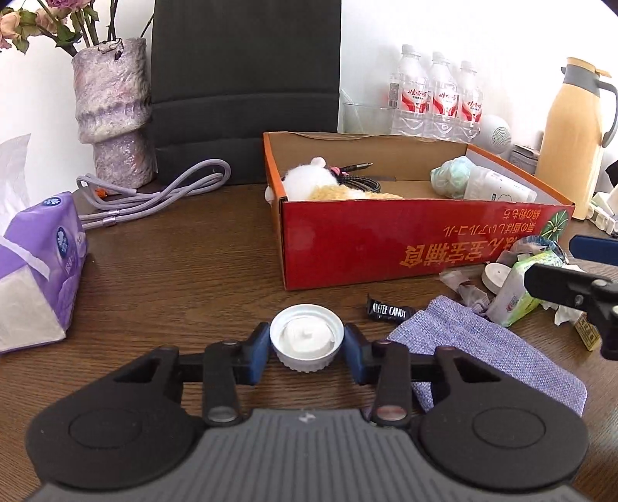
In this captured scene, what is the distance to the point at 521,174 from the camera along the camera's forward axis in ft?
0.97

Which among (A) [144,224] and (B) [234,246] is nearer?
(B) [234,246]

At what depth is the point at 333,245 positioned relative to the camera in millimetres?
185

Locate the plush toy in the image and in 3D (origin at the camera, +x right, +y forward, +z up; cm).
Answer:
[321,180], at (1.1, 22.9, 6.4)

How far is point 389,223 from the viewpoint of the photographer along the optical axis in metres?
0.18

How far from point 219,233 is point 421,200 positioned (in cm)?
18.6

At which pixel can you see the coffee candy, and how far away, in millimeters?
(388, 311), 180 millimeters

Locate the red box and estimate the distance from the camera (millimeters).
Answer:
[406,239], 194 millimeters

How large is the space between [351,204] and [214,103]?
0.27 metres

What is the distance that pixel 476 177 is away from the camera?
0.28 metres

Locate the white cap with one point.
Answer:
(306, 340)

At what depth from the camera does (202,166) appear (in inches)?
12.66

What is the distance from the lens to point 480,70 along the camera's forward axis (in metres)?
0.41

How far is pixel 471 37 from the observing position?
36.9cm

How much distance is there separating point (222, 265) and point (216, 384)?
0.17 m

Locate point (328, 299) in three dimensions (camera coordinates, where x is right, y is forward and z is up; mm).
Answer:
(14, 200, -29)

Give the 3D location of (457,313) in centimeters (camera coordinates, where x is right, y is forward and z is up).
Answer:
(10.1, 17.3, -3.7)

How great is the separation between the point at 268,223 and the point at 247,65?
0.22m

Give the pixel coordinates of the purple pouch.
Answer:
(487,355)

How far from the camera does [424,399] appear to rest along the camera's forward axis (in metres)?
0.12

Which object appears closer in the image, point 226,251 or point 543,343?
point 543,343

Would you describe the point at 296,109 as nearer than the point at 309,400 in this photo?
No
